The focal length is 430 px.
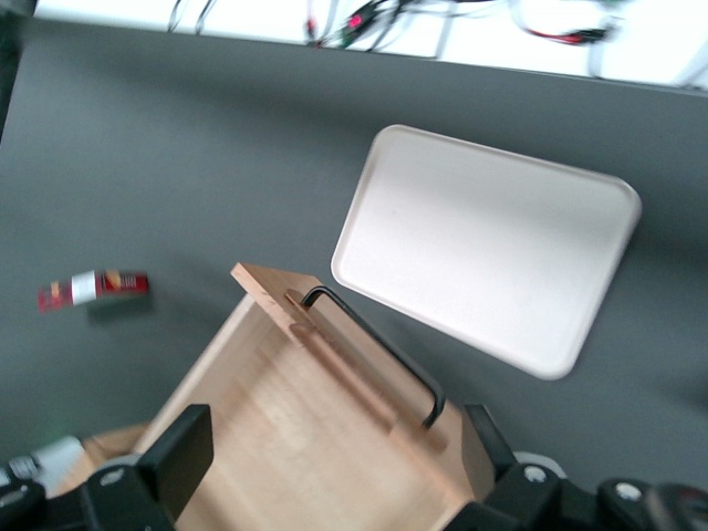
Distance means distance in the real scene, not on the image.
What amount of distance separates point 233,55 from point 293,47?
0.138 m

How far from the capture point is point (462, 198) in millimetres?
625

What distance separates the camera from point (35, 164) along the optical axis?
106.2 centimetres

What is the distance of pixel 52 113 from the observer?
1052mm

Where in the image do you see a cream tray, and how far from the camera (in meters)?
[487,245], 0.605 meters

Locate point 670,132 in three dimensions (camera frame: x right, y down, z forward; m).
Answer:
(0.387, -0.166, 0.523)

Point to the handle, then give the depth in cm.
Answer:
[384,342], 42.4 cm

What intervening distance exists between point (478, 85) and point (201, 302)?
0.606 meters

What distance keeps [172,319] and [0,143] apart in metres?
0.800

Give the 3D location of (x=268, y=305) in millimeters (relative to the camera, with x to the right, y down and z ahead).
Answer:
(-79, 34, 370)

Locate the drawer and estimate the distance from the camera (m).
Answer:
(289, 420), 0.484 m

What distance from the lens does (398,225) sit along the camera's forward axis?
662mm

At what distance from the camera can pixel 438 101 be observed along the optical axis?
0.648 meters

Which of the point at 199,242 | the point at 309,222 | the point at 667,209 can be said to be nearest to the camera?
the point at 667,209

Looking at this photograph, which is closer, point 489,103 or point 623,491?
point 623,491

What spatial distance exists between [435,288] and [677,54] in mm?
424

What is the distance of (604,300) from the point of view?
1.772 feet

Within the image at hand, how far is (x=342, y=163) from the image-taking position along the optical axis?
705 millimetres

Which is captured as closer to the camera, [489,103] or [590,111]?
[590,111]

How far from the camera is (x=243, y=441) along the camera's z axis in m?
0.507

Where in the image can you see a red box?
(94, 288)
